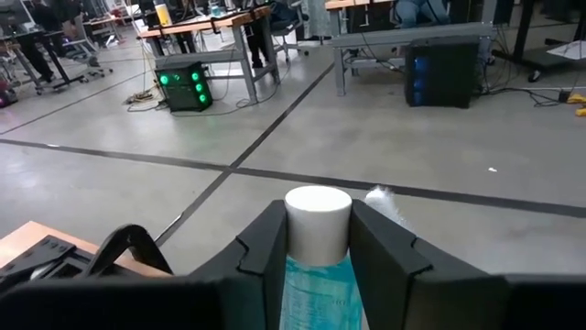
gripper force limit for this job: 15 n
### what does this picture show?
a black gripper is around a white-capped bottle with clear blue contents, with a workspace full of desks and computers in the background.

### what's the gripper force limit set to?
the gripper force limit is 15 n.

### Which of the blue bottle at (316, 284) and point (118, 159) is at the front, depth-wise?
Looks like the blue bottle at (316, 284).

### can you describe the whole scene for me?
a black two-fingered gripper is at the bottom of the view, with a white-capped blue bottle between its fingers. behind it is a grey floor with dark lines crossing it, and further back there are desks, cables, computer towers and some people's legs.

